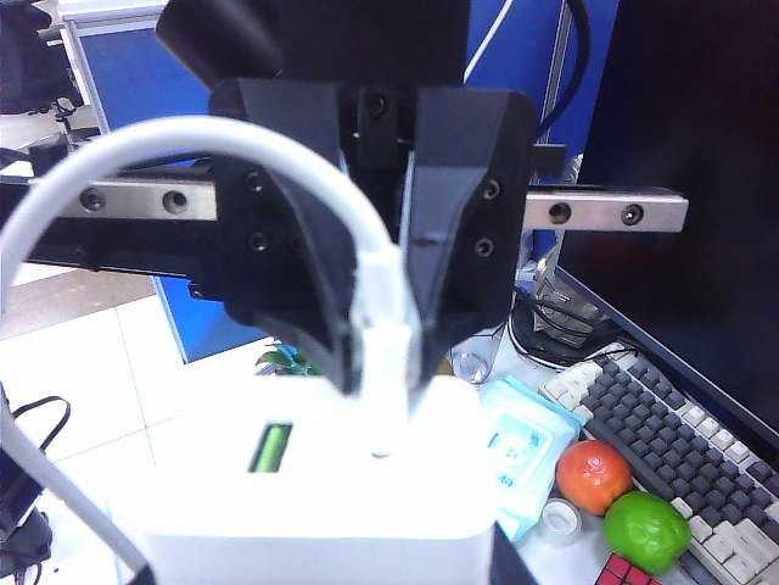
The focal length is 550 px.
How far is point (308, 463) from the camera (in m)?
0.09
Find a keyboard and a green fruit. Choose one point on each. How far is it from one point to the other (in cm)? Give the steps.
Keyboard: at (685, 460), depth ≈ 63.0 cm
Green fruit: at (648, 533), depth ≈ 53.8 cm
Difference in the image plane ≈ 9.5 cm
Depth difference = 63.0 - 53.8 = 9.2 cm
Total distance = √(difference in the image plane² + depth difference²) = √(9.5² + 9.2²) = 13.2 cm
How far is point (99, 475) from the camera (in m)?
1.57
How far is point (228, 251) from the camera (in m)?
0.14
